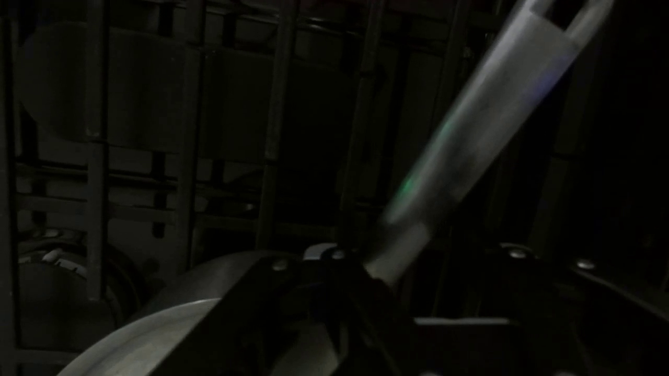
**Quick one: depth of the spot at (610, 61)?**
254 millimetres.

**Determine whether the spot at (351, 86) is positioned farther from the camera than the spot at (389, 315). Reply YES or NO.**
YES.

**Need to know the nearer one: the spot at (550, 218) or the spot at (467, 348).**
The spot at (467, 348).

